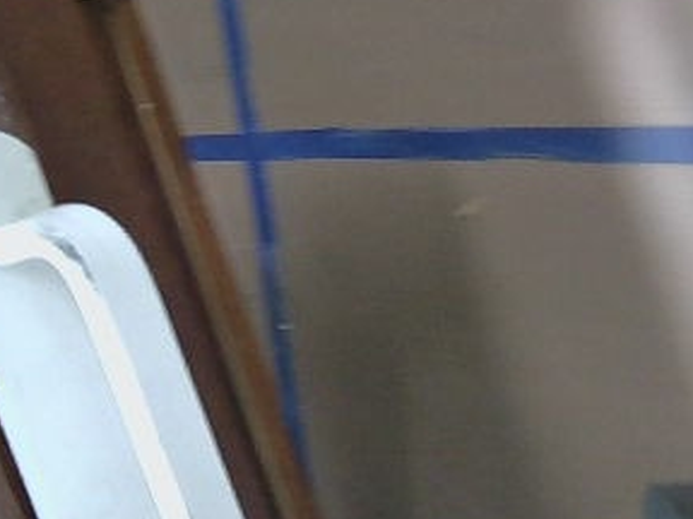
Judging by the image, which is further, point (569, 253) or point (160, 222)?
point (160, 222)

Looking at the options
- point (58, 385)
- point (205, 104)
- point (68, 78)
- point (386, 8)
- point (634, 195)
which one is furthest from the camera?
point (205, 104)

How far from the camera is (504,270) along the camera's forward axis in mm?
342

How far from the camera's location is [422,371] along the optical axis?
376mm

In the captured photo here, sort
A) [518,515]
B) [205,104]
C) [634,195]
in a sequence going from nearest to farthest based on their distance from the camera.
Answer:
[634,195] → [518,515] → [205,104]

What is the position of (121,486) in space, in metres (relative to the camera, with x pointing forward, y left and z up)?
(0.219, 0.044, -0.045)

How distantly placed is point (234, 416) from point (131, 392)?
202 mm

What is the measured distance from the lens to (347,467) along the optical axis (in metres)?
0.412

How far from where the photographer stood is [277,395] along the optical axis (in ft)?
1.384

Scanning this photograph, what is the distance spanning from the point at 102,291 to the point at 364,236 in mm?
177

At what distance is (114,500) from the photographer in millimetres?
218

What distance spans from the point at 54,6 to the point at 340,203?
0.146 metres

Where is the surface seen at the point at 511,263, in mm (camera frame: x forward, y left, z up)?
(340, -48, -1)

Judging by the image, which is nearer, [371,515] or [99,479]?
[99,479]

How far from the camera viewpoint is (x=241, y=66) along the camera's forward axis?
1.252 feet

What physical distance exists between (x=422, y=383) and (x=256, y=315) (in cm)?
7.1

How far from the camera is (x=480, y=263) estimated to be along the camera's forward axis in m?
0.346

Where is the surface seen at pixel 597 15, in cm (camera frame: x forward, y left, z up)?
(29.7, -6.4, 6.3)

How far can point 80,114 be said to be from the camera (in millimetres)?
249

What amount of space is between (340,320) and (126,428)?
0.580 feet

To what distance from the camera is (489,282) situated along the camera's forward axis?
1.137 ft

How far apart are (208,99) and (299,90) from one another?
4.3 centimetres

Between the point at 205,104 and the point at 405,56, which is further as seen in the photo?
the point at 205,104
